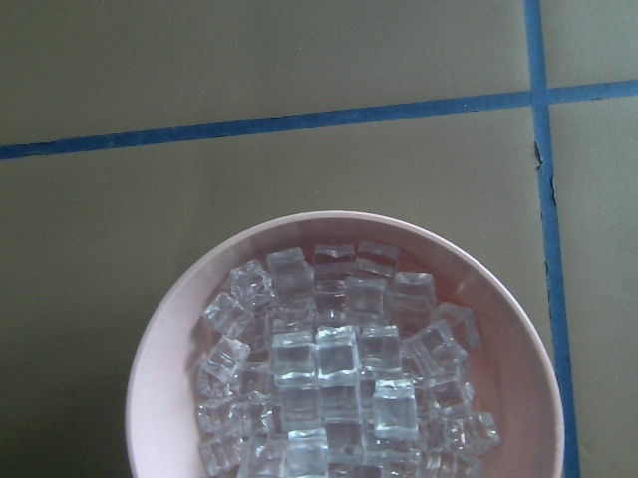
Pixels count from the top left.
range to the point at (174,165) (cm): 32
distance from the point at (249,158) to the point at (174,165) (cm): 5
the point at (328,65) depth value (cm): 31
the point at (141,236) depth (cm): 32
